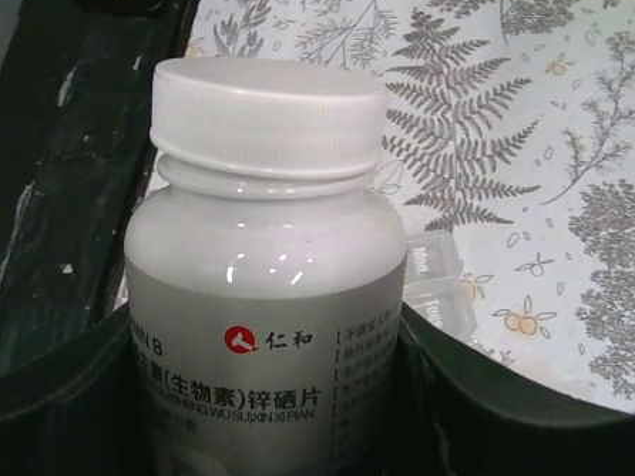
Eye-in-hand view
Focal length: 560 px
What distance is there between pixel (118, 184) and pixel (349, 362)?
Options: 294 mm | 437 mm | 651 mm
294 mm
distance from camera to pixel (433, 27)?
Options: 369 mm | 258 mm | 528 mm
369 mm
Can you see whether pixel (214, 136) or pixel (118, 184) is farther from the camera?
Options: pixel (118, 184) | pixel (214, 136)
pixel (118, 184)
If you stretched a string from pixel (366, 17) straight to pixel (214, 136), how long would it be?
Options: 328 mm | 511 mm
328 mm
